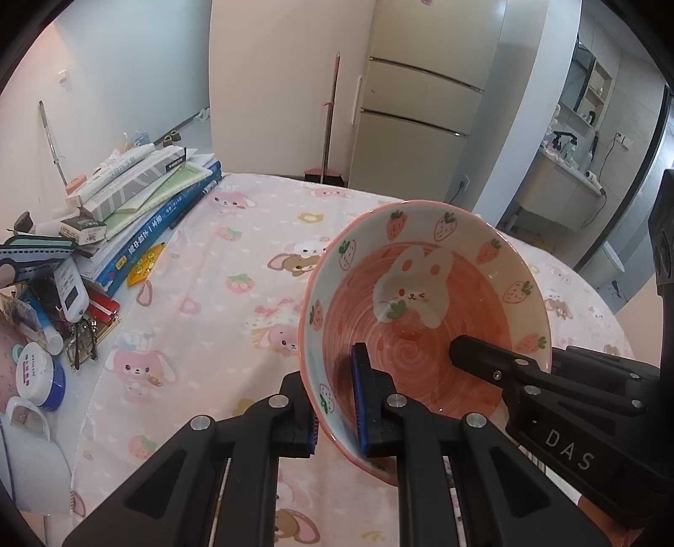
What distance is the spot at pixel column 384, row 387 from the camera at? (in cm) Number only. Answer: 8.8
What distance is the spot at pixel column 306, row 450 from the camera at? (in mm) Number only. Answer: 66
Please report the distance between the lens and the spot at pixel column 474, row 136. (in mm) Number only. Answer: 1259
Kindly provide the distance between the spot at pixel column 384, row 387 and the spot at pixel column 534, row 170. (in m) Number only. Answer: 1.711
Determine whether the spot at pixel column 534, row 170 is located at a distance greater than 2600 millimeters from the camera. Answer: nope
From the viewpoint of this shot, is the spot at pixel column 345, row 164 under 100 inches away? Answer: yep
